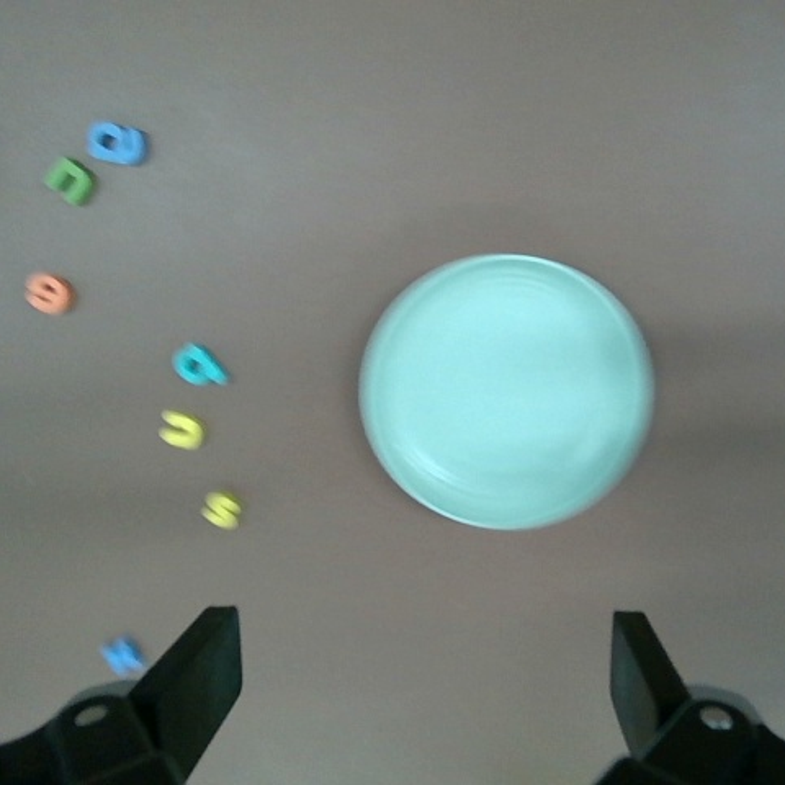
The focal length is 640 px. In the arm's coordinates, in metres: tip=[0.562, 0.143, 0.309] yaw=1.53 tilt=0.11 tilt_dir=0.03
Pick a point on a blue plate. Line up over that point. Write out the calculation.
Blue plate: at (507, 380)
Where the gripper would land: (451, 383)
Offset right in the image: about 0.041 m
Offset up in the image: about 0.002 m
Image right, in the arm's axes = (cos(yaw), sin(yaw)) = (cos(1.53), sin(1.53)) = (0.041, 0.999)
Image up, in the arm's axes = (-sin(yaw), cos(yaw)) = (-0.999, 0.041)
Move = offset right * image right + offset up * image up = 0.041 * (0.041, 0.999) + 0.002 * (-0.999, 0.041) = (0.000, 0.041) m
Goal = tip + move = (0.562, 0.143) + (0.000, 0.041) = (0.562, 0.184) m
Length of the move = sqrt(0.000^2 + 0.041^2) = 0.041 m
Lined up before the move (within 0.02 m)? 0.041 >= 0.02, so no
